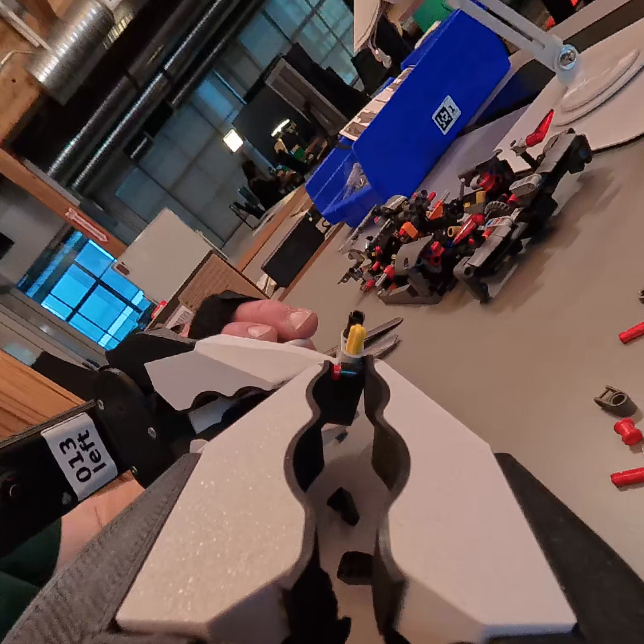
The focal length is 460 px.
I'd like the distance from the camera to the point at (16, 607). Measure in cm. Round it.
31 cm
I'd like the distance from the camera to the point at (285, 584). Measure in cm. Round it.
6 cm
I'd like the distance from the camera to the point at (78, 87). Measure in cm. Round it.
526 cm
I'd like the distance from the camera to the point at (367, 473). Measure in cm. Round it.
29 cm
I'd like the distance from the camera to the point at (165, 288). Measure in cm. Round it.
477 cm
